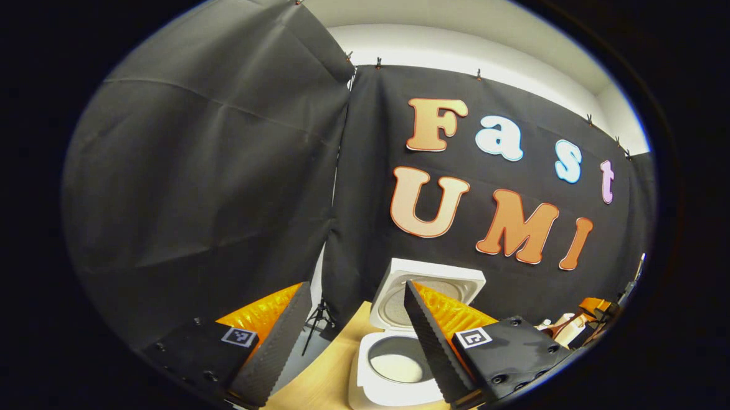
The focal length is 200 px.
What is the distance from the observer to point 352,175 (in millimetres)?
968

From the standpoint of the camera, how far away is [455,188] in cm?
79.0

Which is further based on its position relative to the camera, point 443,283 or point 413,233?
point 413,233

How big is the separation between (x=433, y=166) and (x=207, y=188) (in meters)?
0.833

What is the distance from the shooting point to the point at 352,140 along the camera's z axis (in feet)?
3.122

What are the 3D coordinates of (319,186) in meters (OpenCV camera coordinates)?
(-0.208, -0.095, 0.896)

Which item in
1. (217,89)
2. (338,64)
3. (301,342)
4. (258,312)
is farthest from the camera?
(301,342)

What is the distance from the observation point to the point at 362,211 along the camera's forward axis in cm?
99.2

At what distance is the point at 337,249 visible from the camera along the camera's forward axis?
1.037 meters

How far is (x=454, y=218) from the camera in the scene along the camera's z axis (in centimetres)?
79.8

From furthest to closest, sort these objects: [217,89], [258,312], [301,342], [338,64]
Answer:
[301,342], [338,64], [217,89], [258,312]

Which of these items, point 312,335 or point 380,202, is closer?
point 380,202

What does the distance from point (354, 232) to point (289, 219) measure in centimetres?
37.3

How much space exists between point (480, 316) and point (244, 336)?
12.4 cm

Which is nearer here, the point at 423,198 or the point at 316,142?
the point at 316,142

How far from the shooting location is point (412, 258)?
892 millimetres

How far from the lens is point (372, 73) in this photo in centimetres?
91.5

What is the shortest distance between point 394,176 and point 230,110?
733 millimetres

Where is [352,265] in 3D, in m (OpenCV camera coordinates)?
(-0.065, 0.381, 1.046)

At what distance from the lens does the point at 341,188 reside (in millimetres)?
983

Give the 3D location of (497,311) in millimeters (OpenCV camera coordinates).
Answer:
(669, 599, 689)

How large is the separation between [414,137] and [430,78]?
417 mm

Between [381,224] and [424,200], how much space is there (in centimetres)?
25.3
